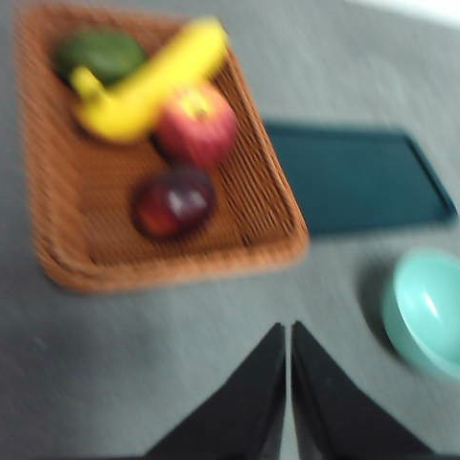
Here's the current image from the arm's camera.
The banana would vanish from the frame earliest under a pan in which direction, right or left?
Answer:
right
Suppose the frame gets spun around a half turn. Would the banana then be to the left or right of the red apple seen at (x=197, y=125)?
Answer:
right
Rejecting the object shown lower in the frame, which of the red apple or the green fruit seen at (x=112, y=55) would be chosen?
Answer:
the green fruit
Seen from the camera, is the motion right or left when the hand shifts sideways from where the green fruit seen at (x=112, y=55) is to where the red apple is?
Answer:
right
With a gradient filter shading the upper part of the frame, which of the green fruit seen at (x=112, y=55) or the red apple receives heavier shading?
Answer:
the green fruit
